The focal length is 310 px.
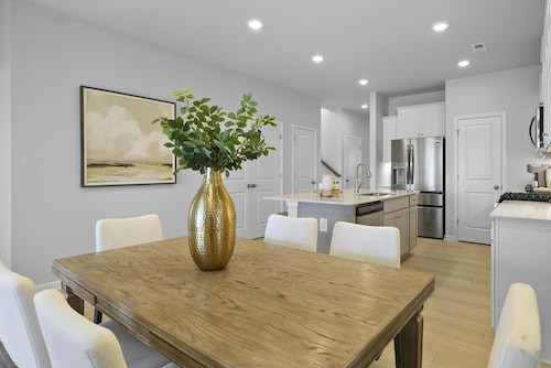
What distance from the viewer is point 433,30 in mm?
3153

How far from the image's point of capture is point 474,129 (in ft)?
15.2

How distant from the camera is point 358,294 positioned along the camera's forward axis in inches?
40.7

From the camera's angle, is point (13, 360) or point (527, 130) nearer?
point (13, 360)

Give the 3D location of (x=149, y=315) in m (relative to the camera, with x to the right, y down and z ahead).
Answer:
(-0.36, 0.37, 0.94)

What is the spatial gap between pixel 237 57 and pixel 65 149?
2264 mm

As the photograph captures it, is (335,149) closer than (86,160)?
No

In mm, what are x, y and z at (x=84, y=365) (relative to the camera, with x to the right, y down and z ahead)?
(-358, 342, 637)

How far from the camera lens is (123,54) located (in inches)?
141

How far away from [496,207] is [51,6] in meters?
4.31

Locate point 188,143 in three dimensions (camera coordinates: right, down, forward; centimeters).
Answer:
(-33, -16, 124)

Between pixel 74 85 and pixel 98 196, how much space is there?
1.14 m

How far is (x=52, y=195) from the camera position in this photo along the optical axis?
124 inches

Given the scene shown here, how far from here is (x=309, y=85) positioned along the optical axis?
5.48 metres

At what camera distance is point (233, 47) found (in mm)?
3849

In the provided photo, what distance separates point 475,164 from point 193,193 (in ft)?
14.0

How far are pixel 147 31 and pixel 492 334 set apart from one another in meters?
4.18

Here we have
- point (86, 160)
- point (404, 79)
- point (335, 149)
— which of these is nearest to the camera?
point (86, 160)

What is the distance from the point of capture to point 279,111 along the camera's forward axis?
18.4 ft

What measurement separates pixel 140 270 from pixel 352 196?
2566 millimetres

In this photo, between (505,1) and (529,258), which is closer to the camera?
(529,258)

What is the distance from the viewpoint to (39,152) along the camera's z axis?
9.99 feet

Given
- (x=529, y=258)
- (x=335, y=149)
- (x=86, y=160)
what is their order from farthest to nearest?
(x=335, y=149)
(x=86, y=160)
(x=529, y=258)
